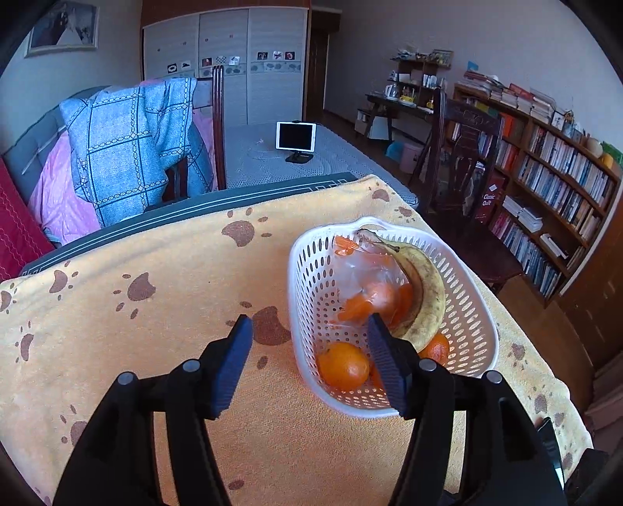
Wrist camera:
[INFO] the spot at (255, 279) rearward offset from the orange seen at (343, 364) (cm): 10.3
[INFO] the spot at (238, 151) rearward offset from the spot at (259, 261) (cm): 118.8
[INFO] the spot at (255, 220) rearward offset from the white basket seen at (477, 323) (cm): 15.3
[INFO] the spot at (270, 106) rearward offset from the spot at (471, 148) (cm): 219.7
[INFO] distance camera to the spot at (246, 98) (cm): 279.8
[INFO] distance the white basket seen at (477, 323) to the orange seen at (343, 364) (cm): 12.6
